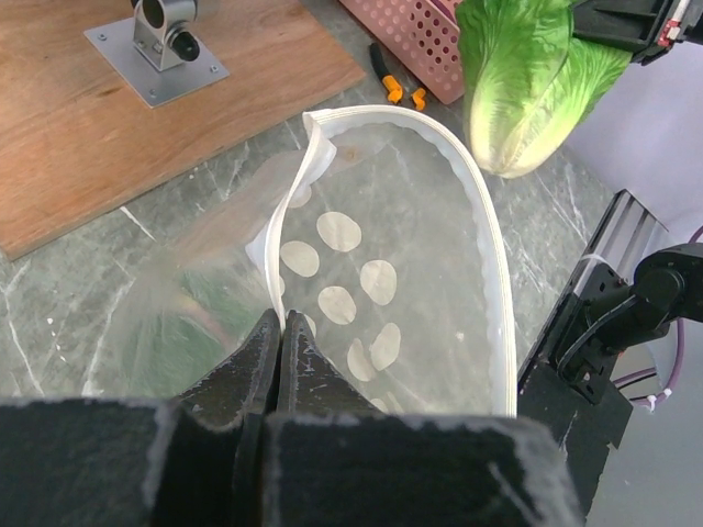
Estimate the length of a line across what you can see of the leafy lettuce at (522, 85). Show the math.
Actual size ≈ 12.8 cm
Edges: (465, 90), (615, 79)
Apparent size = √((615 - 465)² + (90 - 79)²) = 150 px
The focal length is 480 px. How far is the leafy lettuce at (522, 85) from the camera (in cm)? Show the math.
Distance from the camera = focal length · actual size / apparent size = 480 · 12.8 / 150 = 41.0 cm
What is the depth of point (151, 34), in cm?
42.8
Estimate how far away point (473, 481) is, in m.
0.031
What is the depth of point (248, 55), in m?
0.511
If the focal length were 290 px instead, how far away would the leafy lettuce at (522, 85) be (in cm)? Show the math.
Distance from the camera = focal length · actual size / apparent size = 290 · 12.8 / 150 = 24.7 cm
